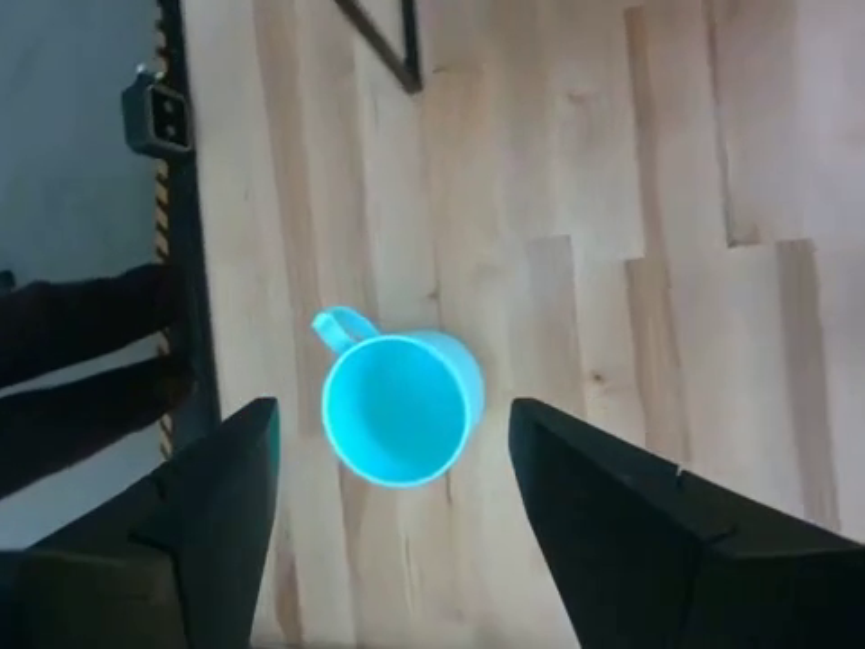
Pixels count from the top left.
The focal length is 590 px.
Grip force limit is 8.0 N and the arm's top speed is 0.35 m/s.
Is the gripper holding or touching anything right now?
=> No, its fingers are open and do not appear to be holding anything.
What distance is the mug at (400,406) from the camera at?
=> 412 millimeters
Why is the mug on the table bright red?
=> It isn't red; it's light blue.
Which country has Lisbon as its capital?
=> Portugal
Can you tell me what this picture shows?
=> A light blue mug sits on a wooden surface between two dark gripper fingers, with a grey floor and a striped strip visible off to the left.
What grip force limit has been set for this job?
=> 8.0 N
